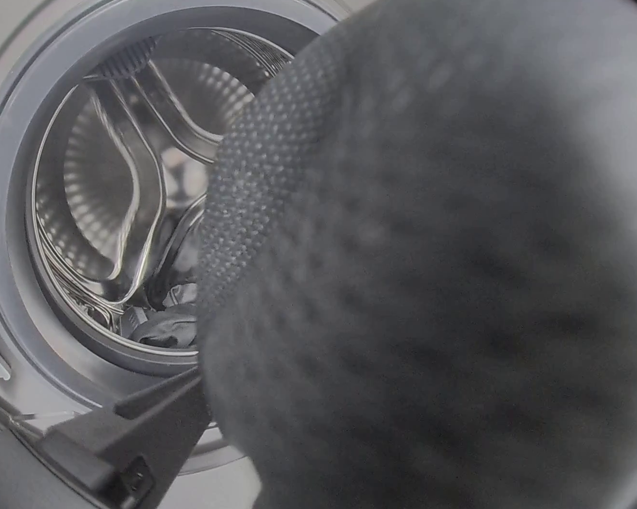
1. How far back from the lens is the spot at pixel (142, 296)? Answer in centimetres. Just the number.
39.3
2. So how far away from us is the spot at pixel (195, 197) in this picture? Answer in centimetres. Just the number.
36.9
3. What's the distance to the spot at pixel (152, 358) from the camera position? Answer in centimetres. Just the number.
20.7
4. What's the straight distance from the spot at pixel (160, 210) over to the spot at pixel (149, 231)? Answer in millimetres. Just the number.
37
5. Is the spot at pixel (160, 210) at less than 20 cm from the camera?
No.
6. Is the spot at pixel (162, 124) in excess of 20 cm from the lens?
Yes.
